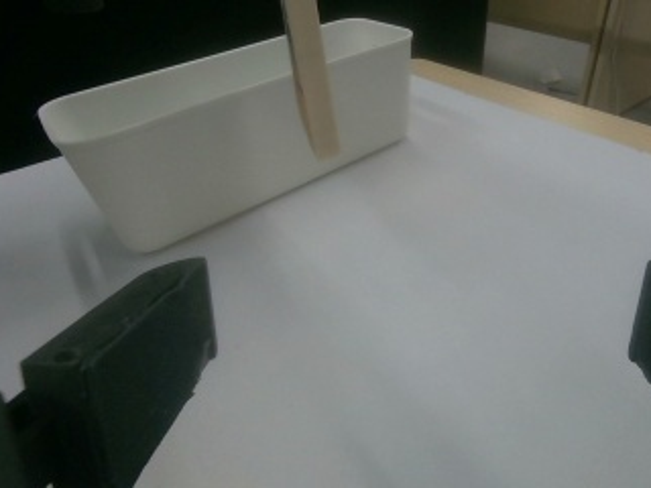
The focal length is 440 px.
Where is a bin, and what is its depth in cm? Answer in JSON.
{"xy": [204, 153], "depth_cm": 30.2}
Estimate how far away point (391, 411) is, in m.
0.216
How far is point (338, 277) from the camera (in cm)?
29.0
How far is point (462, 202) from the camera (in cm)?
34.3
